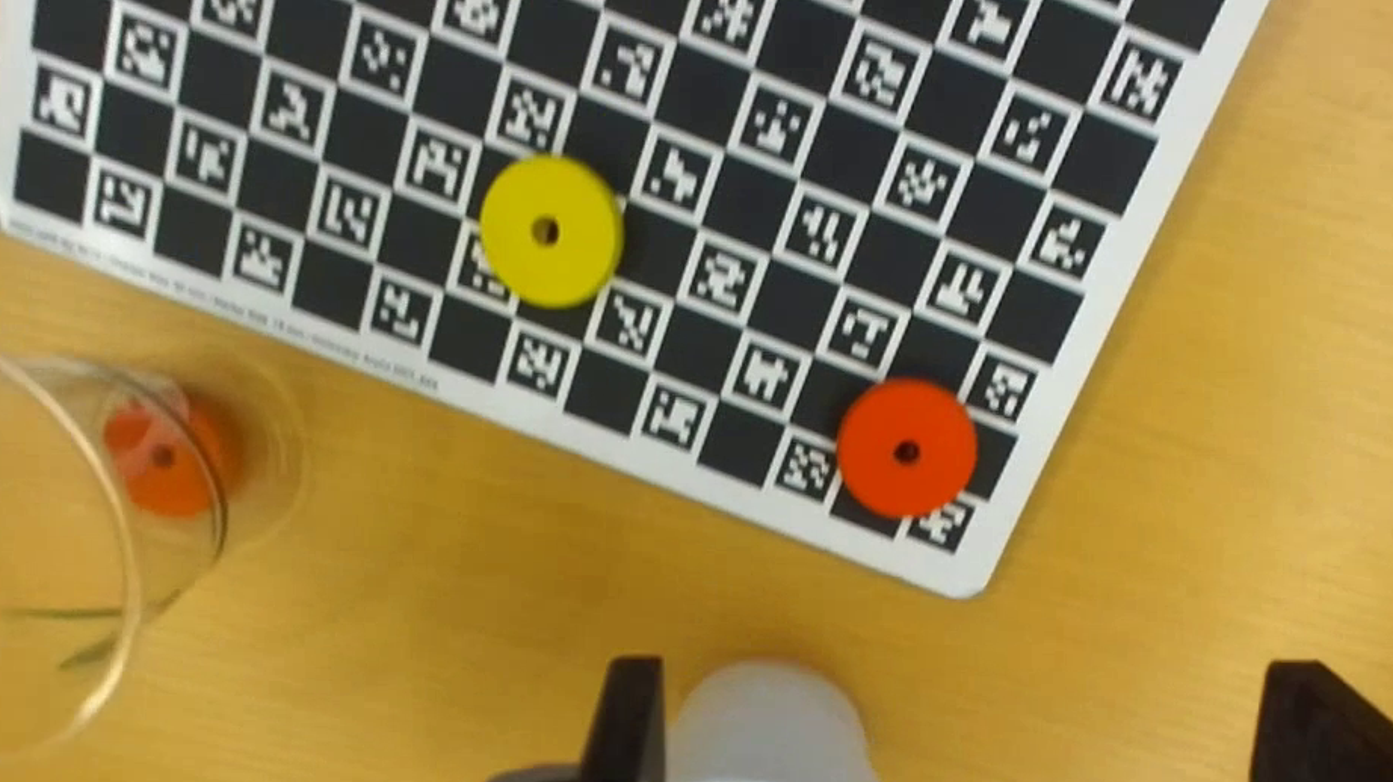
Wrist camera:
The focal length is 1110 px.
Question: Which horizontal direction in the camera image points from the yellow disc seen at (552, 224) toward the orange disc seen at (908, 438): left or right?
Answer: right

Question: If a line-scan sensor read this frame column by column starting from the right edge, which would it capture first, the orange disc seen at (908, 438) or the yellow disc seen at (552, 224)?
Answer: the orange disc

Question: If you spun the picture half a turn, which of the orange disc seen at (908, 438) or the yellow disc seen at (552, 224) would sit lower in the frame?
Answer: the yellow disc

Question: Were the photo printed and hung upside down on a wall, which of the orange disc seen at (908, 438) or the yellow disc seen at (552, 224) would be seen nearer the ceiling?
Answer: the orange disc

